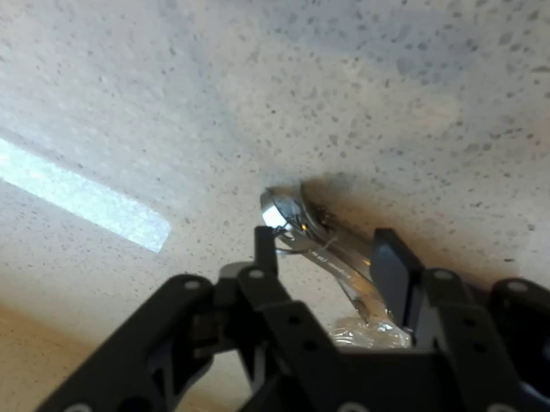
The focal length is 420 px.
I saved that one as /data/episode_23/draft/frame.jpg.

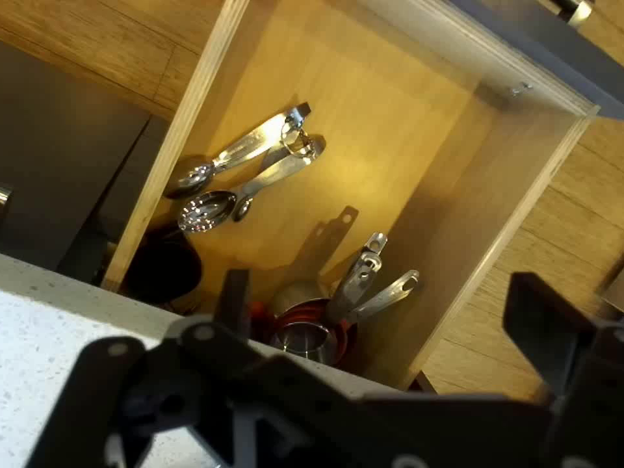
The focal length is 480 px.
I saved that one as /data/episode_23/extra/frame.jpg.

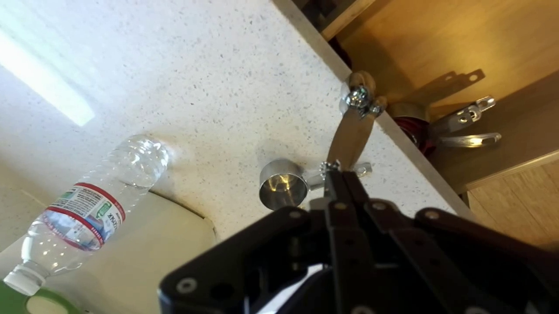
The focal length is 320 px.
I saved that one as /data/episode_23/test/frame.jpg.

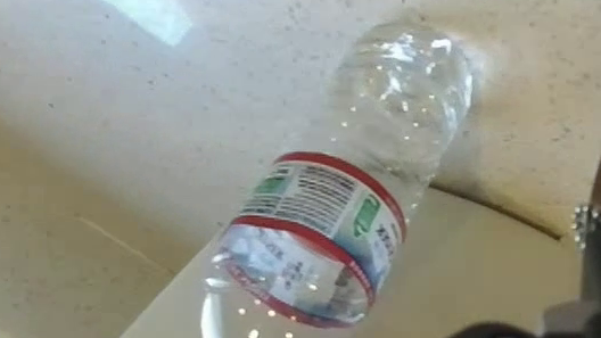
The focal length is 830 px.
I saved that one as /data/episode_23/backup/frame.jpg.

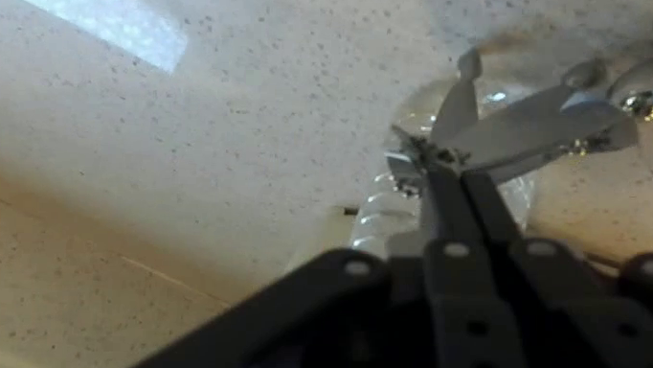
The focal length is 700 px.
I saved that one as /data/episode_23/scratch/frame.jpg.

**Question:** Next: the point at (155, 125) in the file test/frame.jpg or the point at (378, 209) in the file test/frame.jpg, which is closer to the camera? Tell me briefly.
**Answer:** The point at (378, 209) in the file test/frame.jpg is closer.

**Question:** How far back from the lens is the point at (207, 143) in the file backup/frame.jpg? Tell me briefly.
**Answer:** 55.3 cm or so.

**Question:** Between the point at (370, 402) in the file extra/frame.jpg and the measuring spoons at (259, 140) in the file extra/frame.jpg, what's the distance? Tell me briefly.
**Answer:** Just about 31.8 cm.

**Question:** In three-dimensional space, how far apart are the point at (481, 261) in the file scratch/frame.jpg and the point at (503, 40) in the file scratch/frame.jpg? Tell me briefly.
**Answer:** Around 15.7 cm, point to point.

